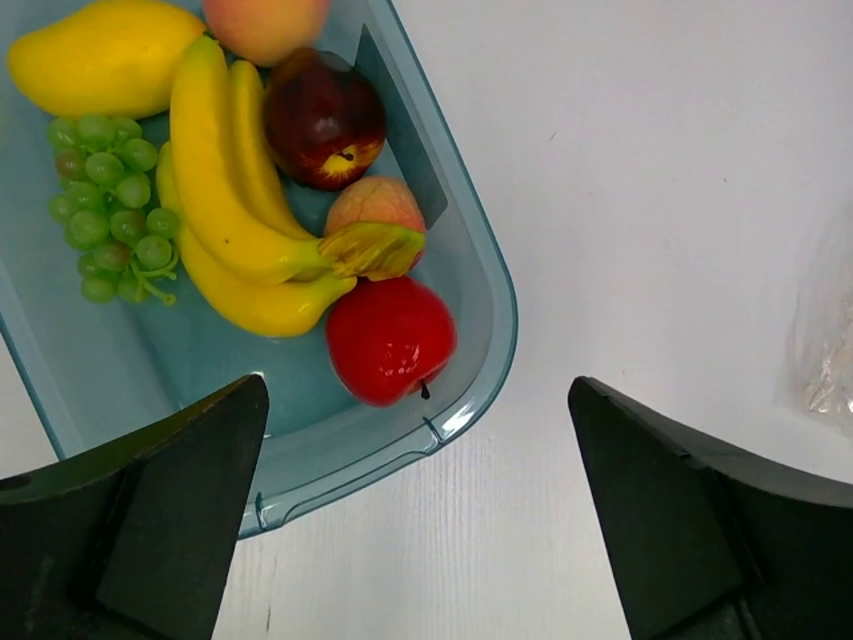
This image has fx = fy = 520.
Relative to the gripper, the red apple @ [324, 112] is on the left.
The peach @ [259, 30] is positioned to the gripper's left.
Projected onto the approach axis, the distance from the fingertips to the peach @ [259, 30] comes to 25.8 cm.
